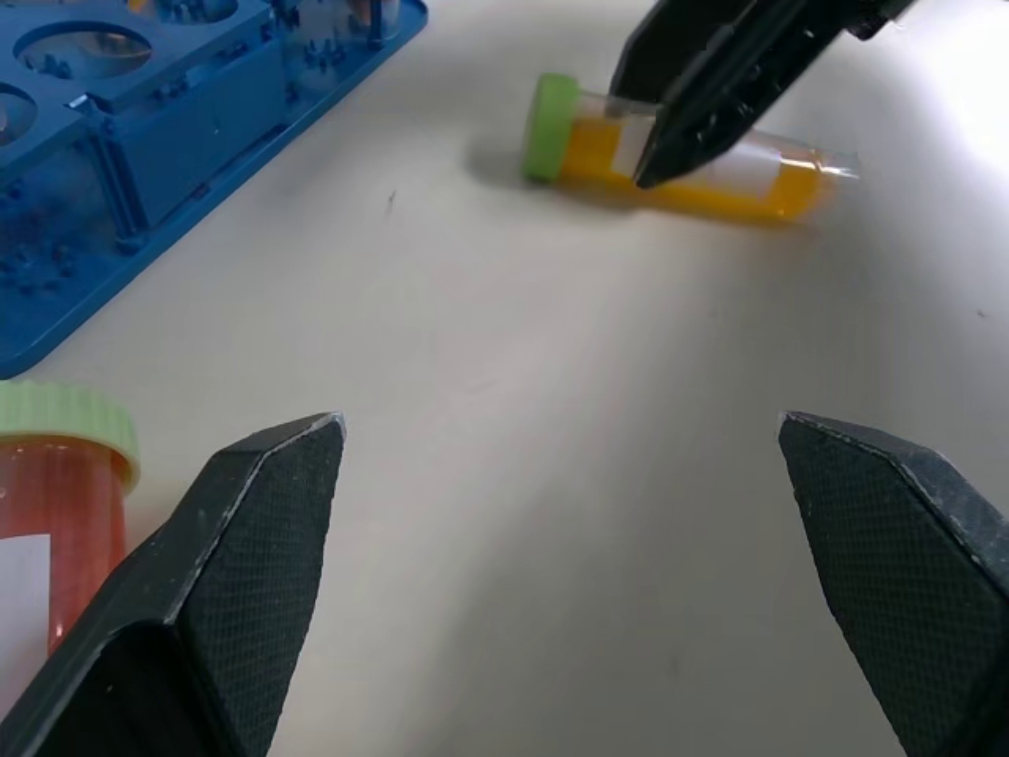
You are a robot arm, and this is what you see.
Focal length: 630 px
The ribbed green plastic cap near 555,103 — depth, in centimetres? 19.8 centimetres or so.
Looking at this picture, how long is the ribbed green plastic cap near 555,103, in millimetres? Approximately 33 millimetres.
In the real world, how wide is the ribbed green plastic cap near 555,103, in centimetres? The ribbed green plastic cap near 555,103: about 1.4 centimetres.
